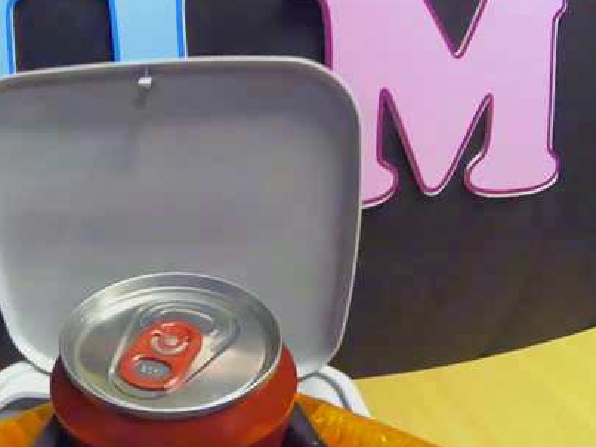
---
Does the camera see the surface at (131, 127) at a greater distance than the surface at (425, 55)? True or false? False
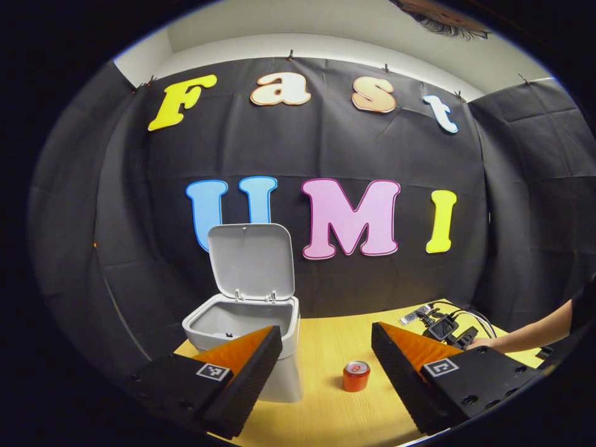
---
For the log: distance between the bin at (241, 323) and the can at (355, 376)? Approximately 31.5 cm
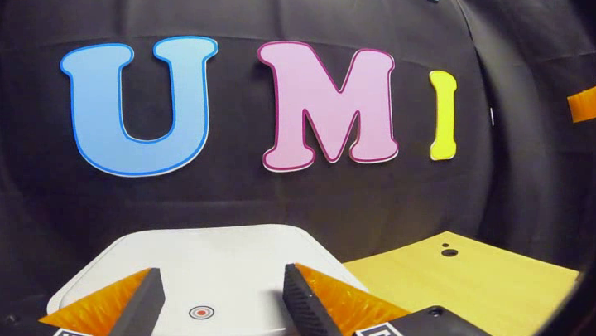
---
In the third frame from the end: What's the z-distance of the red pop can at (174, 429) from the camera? Approximately 9.5 cm
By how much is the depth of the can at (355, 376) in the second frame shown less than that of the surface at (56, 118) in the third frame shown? 6.0 cm
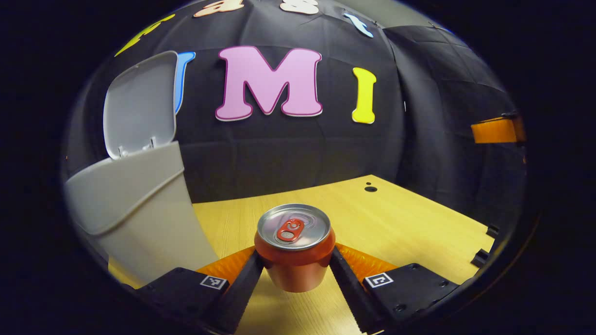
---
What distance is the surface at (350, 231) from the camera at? Approximately 37.7 cm
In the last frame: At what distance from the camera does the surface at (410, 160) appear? Approximately 71.8 cm
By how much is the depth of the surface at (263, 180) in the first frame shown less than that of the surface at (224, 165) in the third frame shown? 29.5 cm
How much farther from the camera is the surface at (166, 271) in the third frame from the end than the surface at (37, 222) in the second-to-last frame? 31.9 cm
